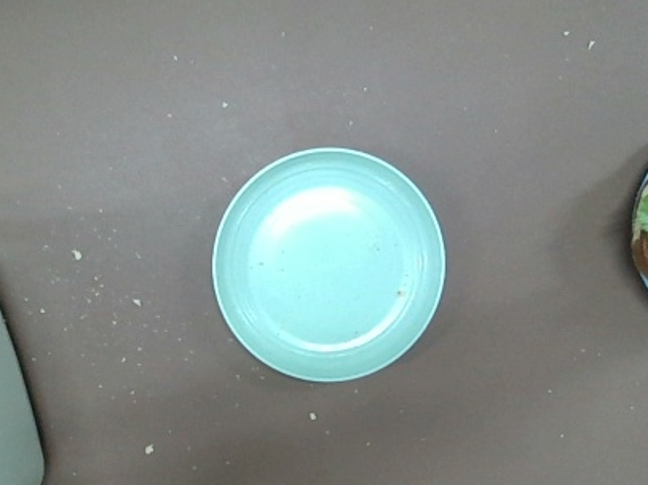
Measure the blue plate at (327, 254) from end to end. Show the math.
Physical size ≈ 19.8 cm
Edges: (246, 346), (411, 182)
Apparent size = sqrt((411 - 246)^2 + (346 - 182)^2) = 233 px
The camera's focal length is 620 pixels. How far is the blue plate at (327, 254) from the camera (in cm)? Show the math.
Distance = focal length * physical size / apparent size = 620 * 19.8 / 233 = 52.7 cm
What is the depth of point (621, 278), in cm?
56.3
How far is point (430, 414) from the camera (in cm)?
57.0
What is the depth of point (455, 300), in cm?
55.8
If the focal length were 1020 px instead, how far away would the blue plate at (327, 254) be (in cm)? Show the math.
Distance = focal length * physical size / apparent size = 1020 * 19.8 / 233 = 86.7 cm
